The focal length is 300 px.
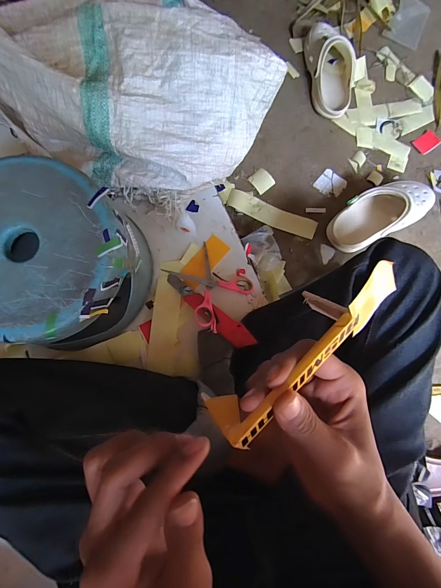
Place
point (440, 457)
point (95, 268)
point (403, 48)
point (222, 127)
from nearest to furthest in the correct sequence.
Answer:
point (95, 268) → point (222, 127) → point (440, 457) → point (403, 48)

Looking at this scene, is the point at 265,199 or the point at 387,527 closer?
the point at 387,527

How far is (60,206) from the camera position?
0.37 metres

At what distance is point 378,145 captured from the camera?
735 millimetres

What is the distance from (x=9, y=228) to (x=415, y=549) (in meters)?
0.50

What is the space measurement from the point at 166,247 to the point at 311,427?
40.4 centimetres

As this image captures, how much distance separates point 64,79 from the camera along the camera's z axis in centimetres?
37.7

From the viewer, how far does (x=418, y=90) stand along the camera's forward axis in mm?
758

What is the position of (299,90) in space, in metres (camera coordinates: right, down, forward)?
(0.191, -0.492, 0.731)

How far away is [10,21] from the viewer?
0.46 metres

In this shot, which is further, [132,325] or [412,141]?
[412,141]

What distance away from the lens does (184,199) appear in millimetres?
531

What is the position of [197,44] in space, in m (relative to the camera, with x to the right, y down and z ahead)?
(-0.031, -0.334, 0.405)

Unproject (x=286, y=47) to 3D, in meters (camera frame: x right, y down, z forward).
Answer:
(0.167, -0.618, 0.759)

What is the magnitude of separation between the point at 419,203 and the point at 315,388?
56.9 cm

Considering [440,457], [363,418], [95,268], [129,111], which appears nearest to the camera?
[363,418]

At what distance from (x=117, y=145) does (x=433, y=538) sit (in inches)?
31.55

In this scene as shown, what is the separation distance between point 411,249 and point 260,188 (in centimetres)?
34.8

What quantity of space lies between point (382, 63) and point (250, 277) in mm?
710

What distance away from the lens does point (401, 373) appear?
379 mm

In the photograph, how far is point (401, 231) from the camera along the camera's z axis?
0.65 m

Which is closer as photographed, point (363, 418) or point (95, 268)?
point (363, 418)

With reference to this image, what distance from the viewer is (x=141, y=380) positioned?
0.44 meters
